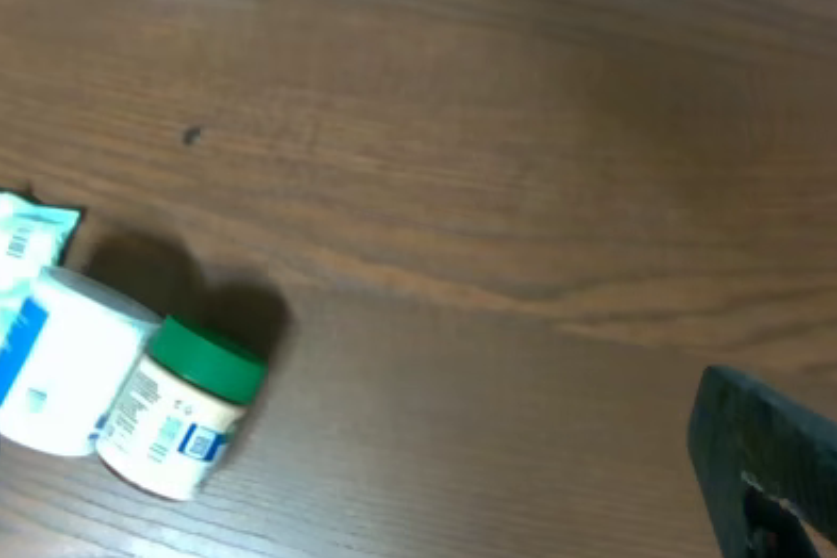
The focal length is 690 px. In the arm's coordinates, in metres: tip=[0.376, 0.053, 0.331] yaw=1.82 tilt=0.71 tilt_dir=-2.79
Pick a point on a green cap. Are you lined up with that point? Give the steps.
Green cap: at (205, 360)
Going straight down, the gripper lands at: (381, 392)
Gap right in the picture: about -0.092 m
Gap up in the picture: about 0.016 m
Picture right, in the arm's axes = (cos(yaw), sin(yaw)) = (cos(1.82), sin(1.82)) = (-0.247, 0.969)
Picture up, in the arm's axes = (-sin(yaw), cos(yaw)) = (-0.969, -0.247)
Move = gap right * picture right + gap up * picture up = -0.092 * (-0.247, 0.969) + 0.016 * (-0.969, -0.247) = (0.007, -0.093) m
Target = tip + move = (0.376, 0.053) + (0.007, -0.093) = (0.383, -0.040) m
Length of the move = sqrt(0.007^2 + (-0.093)^2) = 0.093 m
Lined up (within 0.02 m)? 0.093 >= 0.02, so no
